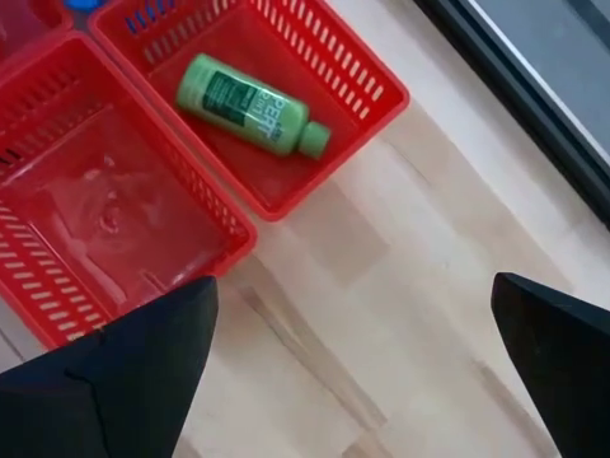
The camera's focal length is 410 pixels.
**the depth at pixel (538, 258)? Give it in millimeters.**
The depth of pixel (538, 258) is 290 mm.

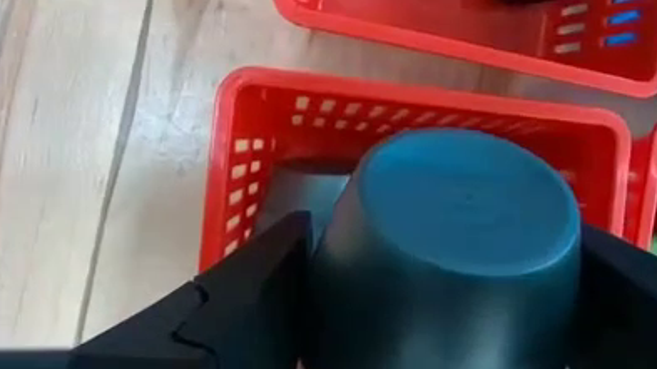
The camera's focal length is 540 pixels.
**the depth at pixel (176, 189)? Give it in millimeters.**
The depth of pixel (176, 189) is 191 mm.

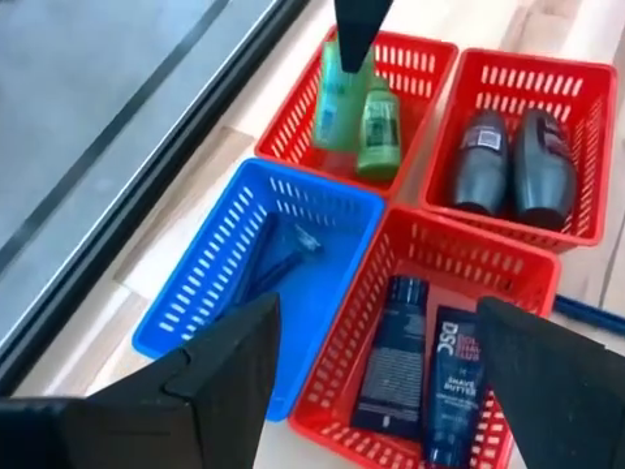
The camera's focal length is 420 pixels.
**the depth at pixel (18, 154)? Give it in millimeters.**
The depth of pixel (18, 154) is 1686 mm.

